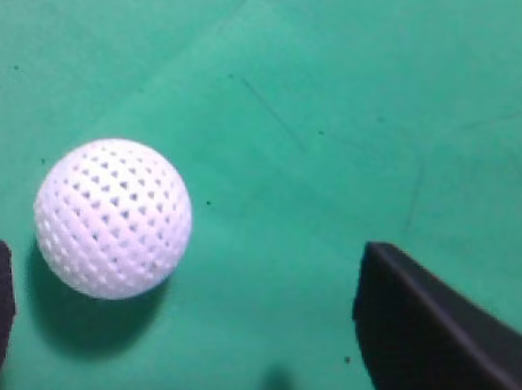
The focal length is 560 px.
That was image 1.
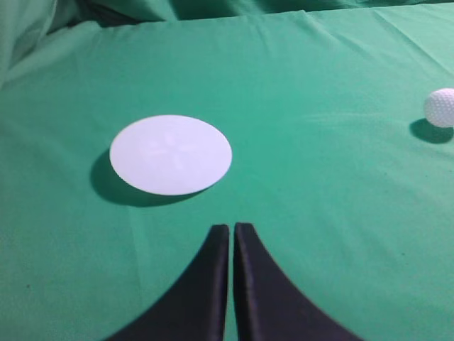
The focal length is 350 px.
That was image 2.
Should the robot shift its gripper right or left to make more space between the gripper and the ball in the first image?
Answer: Right.
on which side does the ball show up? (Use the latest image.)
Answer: Right.
